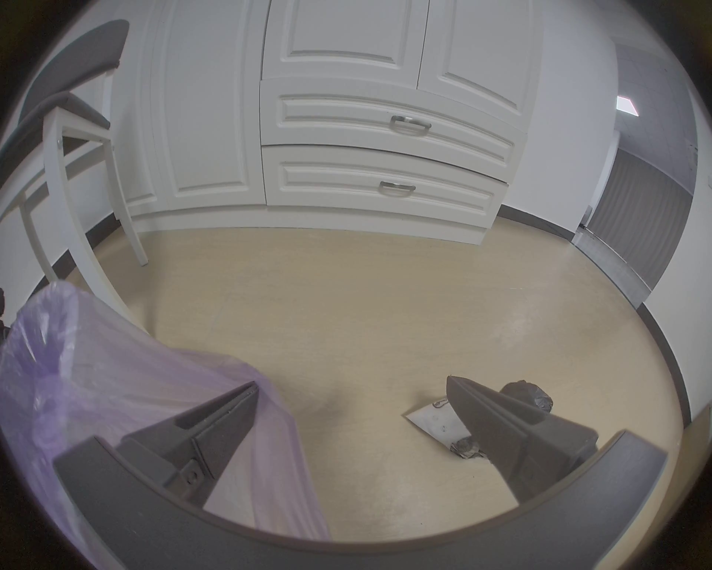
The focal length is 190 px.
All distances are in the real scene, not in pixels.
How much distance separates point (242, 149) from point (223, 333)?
1.626ft

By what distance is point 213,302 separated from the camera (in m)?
0.348

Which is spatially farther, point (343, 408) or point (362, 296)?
point (362, 296)

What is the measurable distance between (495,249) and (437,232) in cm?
30.2

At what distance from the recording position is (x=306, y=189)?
20.80 inches

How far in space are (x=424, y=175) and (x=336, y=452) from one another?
2.169 feet

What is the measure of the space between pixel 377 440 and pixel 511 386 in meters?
0.179

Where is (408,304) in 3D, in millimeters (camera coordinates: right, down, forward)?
(113, 41, 406)

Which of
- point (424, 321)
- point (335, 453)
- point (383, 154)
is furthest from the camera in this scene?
point (383, 154)

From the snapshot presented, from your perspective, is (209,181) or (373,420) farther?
(209,181)

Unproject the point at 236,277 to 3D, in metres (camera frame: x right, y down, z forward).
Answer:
(-0.286, -0.021, 0.413)

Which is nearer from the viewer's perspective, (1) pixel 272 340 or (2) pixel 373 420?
(2) pixel 373 420

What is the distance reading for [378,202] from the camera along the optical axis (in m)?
0.569

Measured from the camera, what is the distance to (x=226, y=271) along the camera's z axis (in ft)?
1.390

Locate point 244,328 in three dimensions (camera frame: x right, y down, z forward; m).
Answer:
(-0.203, 0.078, 0.315)

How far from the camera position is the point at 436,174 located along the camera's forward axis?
505 mm

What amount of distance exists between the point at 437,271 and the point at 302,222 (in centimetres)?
45.1

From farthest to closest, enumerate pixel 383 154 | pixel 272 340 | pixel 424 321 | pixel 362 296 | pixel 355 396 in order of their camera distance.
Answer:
pixel 383 154 > pixel 362 296 > pixel 424 321 > pixel 272 340 > pixel 355 396

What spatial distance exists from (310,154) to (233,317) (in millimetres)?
456

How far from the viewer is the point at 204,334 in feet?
0.952

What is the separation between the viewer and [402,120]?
39.7cm

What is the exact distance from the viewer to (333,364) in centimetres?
28.8

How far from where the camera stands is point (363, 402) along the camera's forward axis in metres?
0.248
